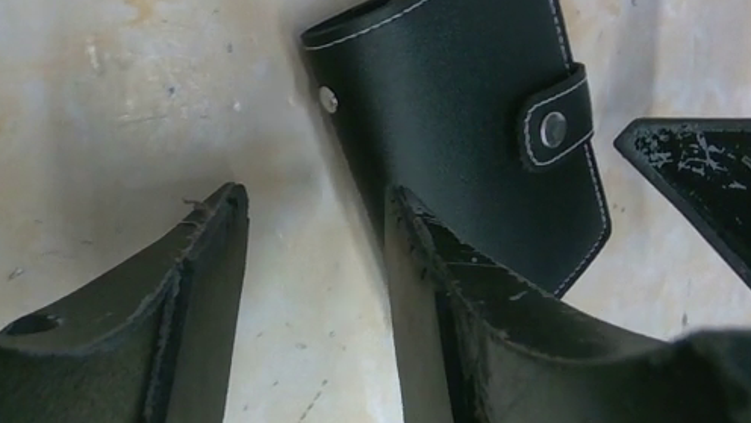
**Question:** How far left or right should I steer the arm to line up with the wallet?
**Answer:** I need to move sideways to line up with the wallet, and the move is 36 millimeters right.

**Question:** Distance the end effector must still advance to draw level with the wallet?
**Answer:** For the fingertips to be even with the wallet, the arm must advance 30 millimeters.

